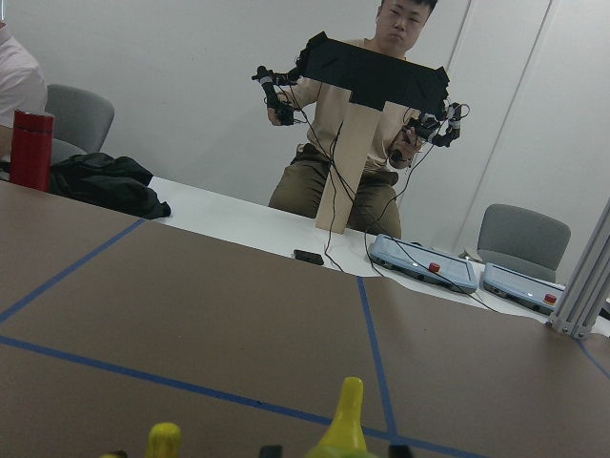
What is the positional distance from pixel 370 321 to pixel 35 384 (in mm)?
427

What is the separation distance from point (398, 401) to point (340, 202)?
948 millimetres

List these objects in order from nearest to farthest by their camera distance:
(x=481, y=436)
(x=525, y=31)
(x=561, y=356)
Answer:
1. (x=481, y=436)
2. (x=561, y=356)
3. (x=525, y=31)

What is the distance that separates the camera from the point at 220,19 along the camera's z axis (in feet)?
8.022

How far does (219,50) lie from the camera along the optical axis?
98.12 inches

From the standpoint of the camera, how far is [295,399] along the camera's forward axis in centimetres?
44.6

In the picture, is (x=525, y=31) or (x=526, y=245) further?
(x=525, y=31)

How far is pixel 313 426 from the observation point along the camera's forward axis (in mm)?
417

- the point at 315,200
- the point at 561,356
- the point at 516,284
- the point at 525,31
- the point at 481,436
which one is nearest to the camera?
the point at 481,436

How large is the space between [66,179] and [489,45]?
2.331 metres

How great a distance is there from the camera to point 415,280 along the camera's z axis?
118.9 cm

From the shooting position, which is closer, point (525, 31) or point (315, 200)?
point (315, 200)

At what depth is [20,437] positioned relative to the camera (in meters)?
0.324

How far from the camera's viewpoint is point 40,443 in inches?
12.78

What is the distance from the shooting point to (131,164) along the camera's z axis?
1.116 meters

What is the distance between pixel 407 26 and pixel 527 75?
4.153 ft

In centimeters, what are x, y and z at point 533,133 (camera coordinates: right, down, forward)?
(134.0, -57.4, 259.5)

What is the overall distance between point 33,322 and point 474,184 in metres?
2.632

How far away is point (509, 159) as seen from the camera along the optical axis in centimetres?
264.6

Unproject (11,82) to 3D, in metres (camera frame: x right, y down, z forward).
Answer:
(-0.982, -0.496, 1.473)

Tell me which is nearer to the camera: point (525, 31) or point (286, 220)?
point (286, 220)

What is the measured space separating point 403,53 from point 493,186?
4.346 ft

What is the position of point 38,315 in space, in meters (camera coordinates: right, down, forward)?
(-0.279, 0.089, 0.462)
